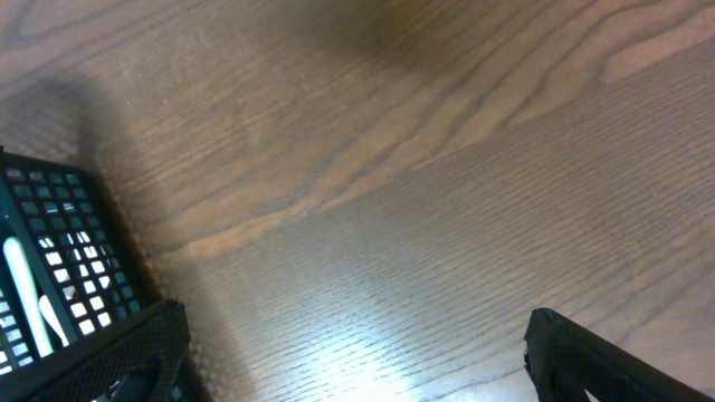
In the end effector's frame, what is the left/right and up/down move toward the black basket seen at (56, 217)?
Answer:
You'd move 20 centimetres to the left and 4 centimetres down.
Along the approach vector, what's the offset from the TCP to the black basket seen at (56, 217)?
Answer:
The black basket seen at (56, 217): 14 centimetres.
